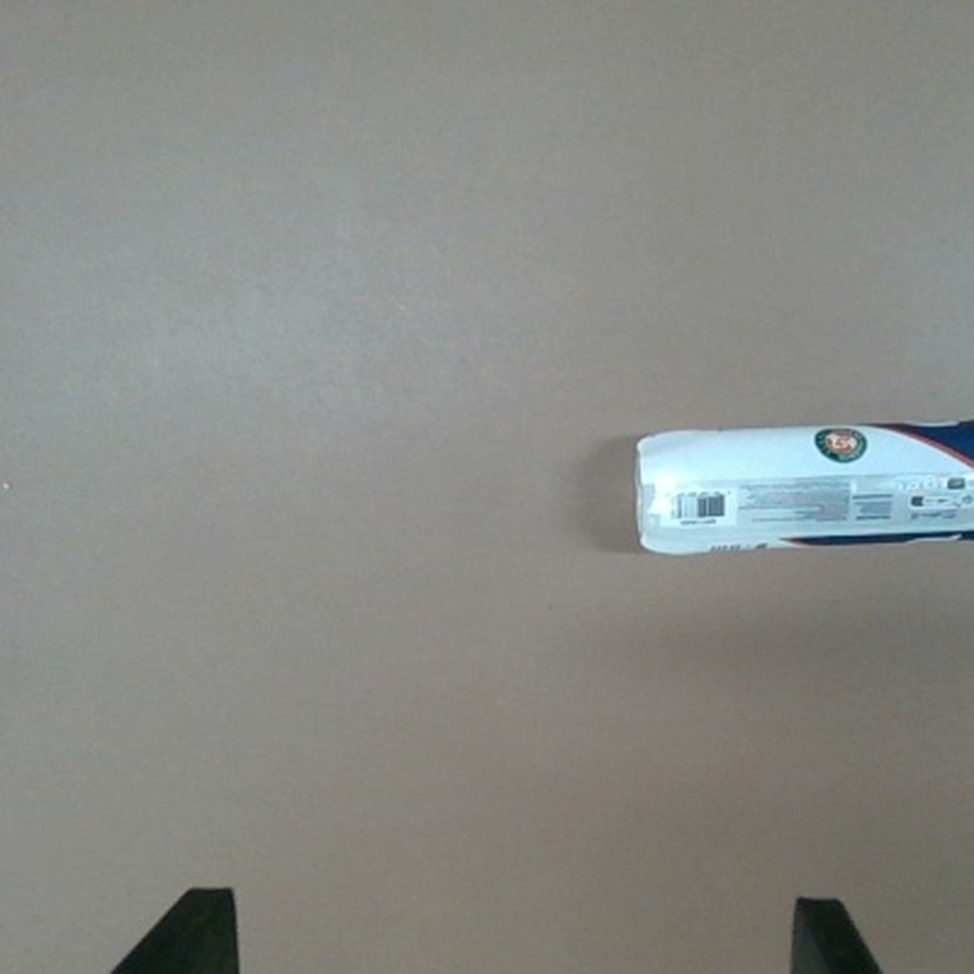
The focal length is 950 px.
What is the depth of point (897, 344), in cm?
59.7
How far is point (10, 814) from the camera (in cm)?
66.2
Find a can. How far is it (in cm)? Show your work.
Location: (885, 480)
Edge pixels: (820, 428), (825, 545)
Span in the image = √((825 - 820)² + (545 - 428)²) = 117 px
Real span ≈ 6.9 cm
Distance = focal length × real span / span in the image = 950 × 6.9 / 117 = 56.0 cm
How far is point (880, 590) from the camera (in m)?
0.629
